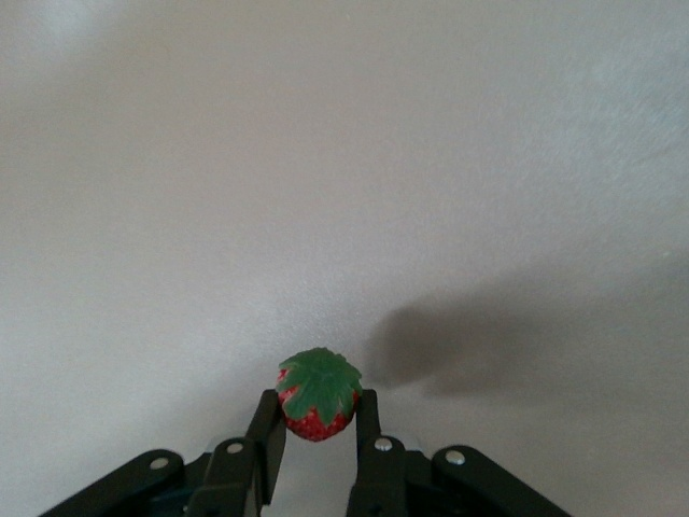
Question: whats closer to the camera pixel (464, 233) or pixel (208, 203)
Answer: Pixel (464, 233).

Question: So which is further, pixel (518, 151) or pixel (253, 368)?
Answer: Pixel (253, 368).

Question: Looking at this photo, what's the depth of the strawberry at (319, 401) in millimeters?
Answer: 141 mm.

Question: Work out how far pixel (451, 429) is from the camera's viewpoint. (Unit: millimeters)
Answer: 182 mm.

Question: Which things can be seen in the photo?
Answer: A strawberry, black gripper fingers, a pale surface and a shadow.

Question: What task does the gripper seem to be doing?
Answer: It seems to be picking up or holding an object between its two fingers above a plain surface.

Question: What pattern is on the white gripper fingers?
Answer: The gripper fingers are not white; they are plain black with silvery screws or pins.

